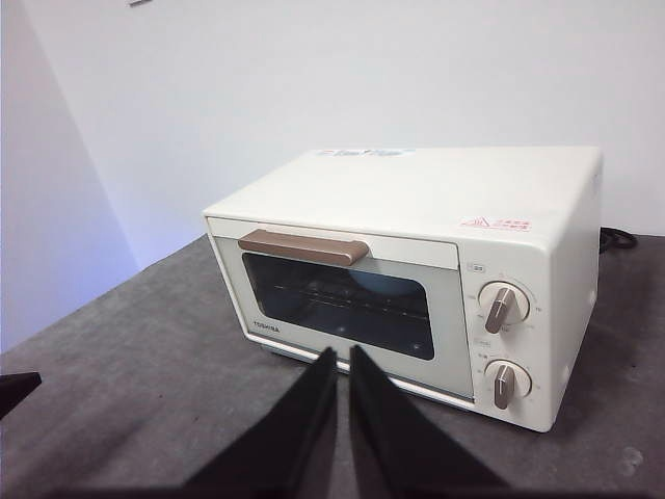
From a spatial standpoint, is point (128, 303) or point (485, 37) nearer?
point (485, 37)

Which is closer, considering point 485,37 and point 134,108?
point 485,37

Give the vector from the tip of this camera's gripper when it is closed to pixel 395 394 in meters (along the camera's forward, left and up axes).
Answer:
(-0.030, -0.010, 0.000)

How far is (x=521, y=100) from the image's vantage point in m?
0.66

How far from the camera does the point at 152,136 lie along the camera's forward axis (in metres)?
1.05

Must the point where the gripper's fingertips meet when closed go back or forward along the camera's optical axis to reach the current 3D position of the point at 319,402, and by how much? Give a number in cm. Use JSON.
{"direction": "back", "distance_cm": 3.4}

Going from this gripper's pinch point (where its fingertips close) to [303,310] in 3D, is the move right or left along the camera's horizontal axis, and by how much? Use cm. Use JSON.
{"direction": "left", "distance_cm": 4.1}

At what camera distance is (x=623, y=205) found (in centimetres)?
66.5

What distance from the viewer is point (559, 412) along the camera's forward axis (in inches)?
17.23

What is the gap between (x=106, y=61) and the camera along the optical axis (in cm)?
100.5

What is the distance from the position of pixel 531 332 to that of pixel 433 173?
0.642 ft

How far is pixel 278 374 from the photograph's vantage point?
1.819 ft

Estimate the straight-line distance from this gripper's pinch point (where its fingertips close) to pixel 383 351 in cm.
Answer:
35.0

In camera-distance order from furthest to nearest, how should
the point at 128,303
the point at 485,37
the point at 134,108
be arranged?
the point at 134,108
the point at 128,303
the point at 485,37

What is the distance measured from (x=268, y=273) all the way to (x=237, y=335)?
168 millimetres

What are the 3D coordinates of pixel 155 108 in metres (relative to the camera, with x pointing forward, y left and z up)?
(1.006, 0.396, 0.298)

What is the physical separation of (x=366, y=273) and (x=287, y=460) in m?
0.35

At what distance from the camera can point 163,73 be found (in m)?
0.95

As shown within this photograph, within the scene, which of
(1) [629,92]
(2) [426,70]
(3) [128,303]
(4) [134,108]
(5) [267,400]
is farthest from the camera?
(4) [134,108]

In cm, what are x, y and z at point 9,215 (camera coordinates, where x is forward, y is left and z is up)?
(111.2, 78.3, 7.7)

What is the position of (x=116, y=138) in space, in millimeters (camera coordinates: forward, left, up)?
(1113, 529, 259)

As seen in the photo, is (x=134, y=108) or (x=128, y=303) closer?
(x=128, y=303)

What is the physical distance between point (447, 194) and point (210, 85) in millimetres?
655

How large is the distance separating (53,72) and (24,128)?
14.9 centimetres

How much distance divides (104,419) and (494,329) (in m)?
0.46

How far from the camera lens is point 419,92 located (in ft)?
2.38

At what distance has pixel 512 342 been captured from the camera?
362 millimetres
